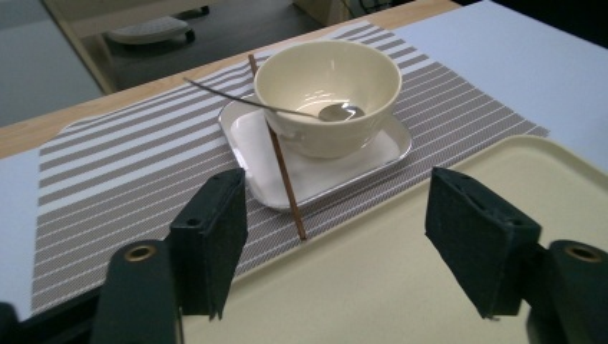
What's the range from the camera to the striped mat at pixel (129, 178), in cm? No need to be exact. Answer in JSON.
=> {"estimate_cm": 29}
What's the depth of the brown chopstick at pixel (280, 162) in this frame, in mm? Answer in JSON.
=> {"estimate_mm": 258}
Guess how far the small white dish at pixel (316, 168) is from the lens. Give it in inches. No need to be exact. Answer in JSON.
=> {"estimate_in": 11}
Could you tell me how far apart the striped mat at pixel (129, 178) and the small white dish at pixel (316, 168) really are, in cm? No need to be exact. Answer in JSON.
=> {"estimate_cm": 17}
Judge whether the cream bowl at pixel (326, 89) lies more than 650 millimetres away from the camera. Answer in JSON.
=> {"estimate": false}
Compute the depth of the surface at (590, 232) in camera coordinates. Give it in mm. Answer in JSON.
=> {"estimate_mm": 226}
